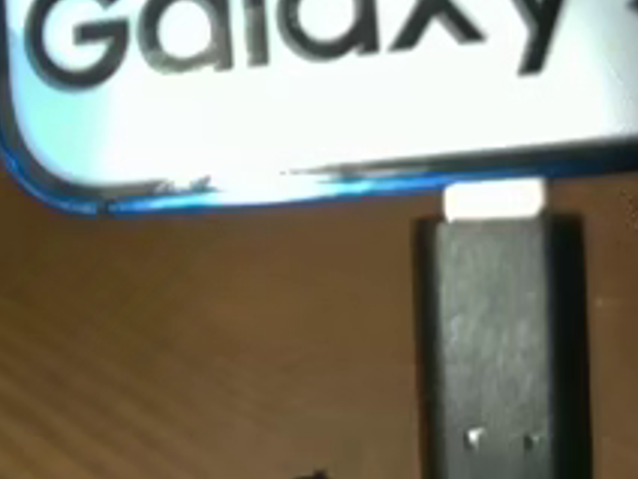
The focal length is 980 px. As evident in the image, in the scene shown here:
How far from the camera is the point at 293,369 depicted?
0.308 meters

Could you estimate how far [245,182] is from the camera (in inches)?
2.77

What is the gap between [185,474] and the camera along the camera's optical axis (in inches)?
11.91

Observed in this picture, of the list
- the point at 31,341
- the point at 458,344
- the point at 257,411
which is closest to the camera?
the point at 458,344

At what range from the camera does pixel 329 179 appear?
0.069 metres

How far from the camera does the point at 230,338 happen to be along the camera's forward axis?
0.317m

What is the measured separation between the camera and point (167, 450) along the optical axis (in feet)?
1.007

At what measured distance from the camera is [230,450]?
30.2 centimetres

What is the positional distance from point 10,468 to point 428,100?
0.924 ft

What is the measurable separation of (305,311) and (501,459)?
0.783 feet

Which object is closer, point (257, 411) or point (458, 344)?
point (458, 344)

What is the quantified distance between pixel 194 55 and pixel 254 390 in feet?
0.803

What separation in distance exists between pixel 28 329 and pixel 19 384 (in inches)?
0.72

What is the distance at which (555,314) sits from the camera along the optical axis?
0.075m

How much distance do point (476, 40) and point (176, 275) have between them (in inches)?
10.68

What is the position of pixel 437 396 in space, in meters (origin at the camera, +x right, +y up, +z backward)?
(0.010, -0.013, -0.079)

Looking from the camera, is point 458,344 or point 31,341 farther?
point 31,341

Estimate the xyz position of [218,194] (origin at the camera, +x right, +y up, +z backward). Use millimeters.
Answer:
(-7, 3, -71)

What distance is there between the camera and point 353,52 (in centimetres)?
6.8

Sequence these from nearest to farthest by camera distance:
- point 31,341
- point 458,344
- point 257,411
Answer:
point 458,344 → point 257,411 → point 31,341

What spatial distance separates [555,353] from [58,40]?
0.145ft

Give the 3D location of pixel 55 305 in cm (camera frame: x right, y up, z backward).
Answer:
(-8.7, -2.2, -33.7)

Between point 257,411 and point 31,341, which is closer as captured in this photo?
point 257,411
